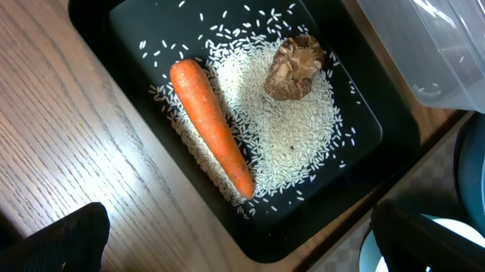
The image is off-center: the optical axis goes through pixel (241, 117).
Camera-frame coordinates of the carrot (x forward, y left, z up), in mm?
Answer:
(225, 42, 31)
